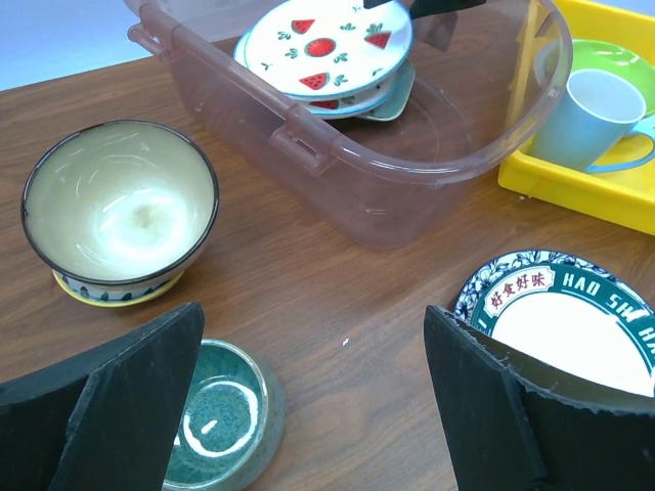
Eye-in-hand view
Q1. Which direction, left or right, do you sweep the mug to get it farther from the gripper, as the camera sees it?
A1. right

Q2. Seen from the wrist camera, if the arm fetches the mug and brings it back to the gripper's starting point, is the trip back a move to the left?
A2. yes

